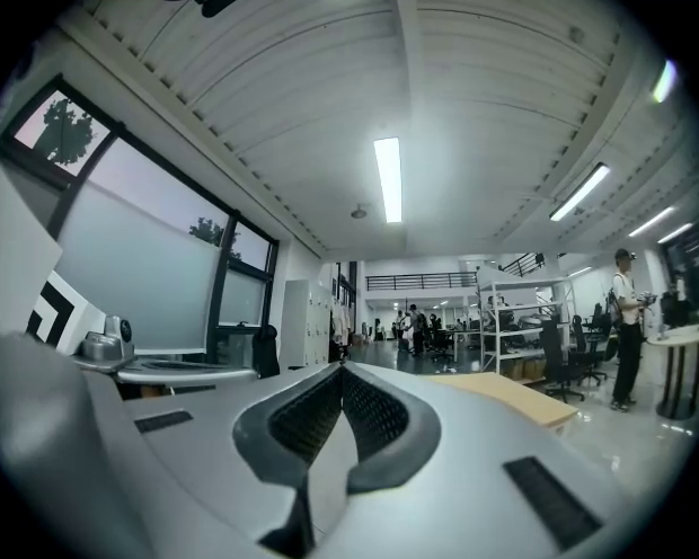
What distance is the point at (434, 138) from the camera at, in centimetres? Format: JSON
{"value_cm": 124.7}
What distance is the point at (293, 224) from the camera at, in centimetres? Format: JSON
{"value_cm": 260.6}
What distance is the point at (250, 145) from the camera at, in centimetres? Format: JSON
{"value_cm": 131.6}
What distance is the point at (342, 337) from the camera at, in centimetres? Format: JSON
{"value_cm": 384.8}
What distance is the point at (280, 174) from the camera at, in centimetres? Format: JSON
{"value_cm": 174.1}
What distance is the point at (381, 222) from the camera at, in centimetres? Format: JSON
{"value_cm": 272.9}
